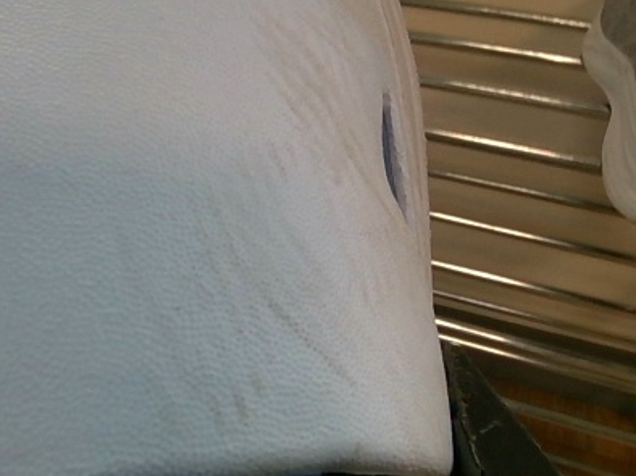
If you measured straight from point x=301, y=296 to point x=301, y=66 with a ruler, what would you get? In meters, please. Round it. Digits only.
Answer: 0.03
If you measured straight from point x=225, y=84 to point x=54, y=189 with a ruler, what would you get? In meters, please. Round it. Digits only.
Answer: 0.02
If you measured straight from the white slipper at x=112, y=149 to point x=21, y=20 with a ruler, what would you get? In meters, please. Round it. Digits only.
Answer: 0.02
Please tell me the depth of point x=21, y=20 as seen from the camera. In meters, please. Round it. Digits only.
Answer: 0.07
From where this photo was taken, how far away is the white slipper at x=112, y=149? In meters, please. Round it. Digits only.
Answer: 0.06
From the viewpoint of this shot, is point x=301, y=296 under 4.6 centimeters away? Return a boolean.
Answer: False
